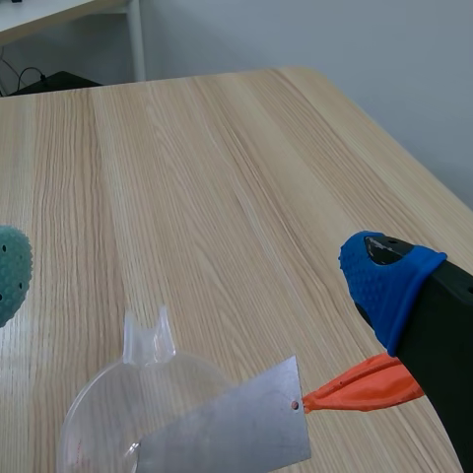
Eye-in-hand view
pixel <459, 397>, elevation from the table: 22.0 cm
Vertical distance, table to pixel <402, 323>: 21.6 cm
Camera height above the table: 29.6 cm
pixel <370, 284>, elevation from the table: 21.5 cm
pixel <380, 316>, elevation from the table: 21.2 cm
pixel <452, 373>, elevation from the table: 22.2 cm
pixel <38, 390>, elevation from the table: 0.0 cm
